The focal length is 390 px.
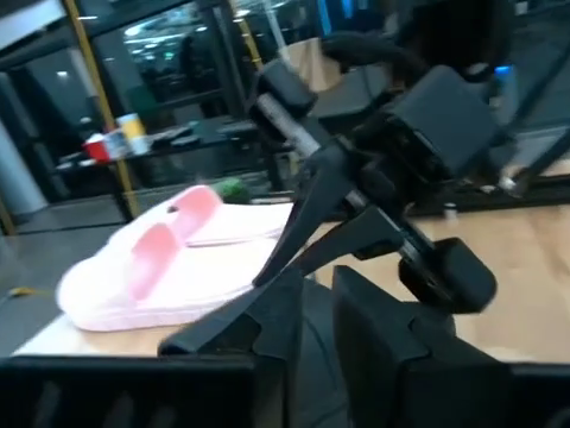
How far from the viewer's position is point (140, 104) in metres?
3.48

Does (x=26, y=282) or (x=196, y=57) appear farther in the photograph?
(x=196, y=57)

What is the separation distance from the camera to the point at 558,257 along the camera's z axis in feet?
1.66

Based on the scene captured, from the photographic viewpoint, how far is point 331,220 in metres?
0.22

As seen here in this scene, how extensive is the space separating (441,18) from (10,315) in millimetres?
2936

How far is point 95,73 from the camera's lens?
339.8 centimetres

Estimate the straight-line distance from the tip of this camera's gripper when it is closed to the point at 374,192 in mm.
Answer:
119

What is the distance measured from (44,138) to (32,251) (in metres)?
1.26

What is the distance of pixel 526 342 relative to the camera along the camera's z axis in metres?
0.40

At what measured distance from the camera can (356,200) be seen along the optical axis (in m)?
0.22

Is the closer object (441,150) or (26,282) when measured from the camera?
(441,150)

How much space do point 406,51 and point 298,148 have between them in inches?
3.44

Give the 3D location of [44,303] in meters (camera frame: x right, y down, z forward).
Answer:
(-1.537, 0.574, 2.426)

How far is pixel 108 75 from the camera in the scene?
3.43 m

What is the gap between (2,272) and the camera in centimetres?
295.4

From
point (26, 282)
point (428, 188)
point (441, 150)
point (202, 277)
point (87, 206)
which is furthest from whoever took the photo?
point (87, 206)

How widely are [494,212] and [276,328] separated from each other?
678mm

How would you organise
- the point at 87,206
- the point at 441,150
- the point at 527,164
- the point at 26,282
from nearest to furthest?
the point at 441,150 → the point at 527,164 → the point at 26,282 → the point at 87,206

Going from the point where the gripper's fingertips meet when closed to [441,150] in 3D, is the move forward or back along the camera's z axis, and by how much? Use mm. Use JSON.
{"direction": "forward", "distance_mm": 68}

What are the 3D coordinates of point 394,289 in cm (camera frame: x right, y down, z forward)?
(15.3, 10.5, 53.4)

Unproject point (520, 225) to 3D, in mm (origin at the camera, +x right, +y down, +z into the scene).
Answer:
(364, 18, 591)

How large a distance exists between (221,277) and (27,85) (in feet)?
14.00

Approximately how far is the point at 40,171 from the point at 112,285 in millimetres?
4411

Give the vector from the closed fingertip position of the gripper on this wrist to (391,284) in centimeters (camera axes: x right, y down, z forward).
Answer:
(14.0, 8.0, 43.4)

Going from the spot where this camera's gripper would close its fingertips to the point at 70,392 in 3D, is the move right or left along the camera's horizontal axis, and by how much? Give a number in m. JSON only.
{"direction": "left", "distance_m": 0.029}

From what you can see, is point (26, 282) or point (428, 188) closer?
point (428, 188)

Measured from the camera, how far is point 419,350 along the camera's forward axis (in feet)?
0.20
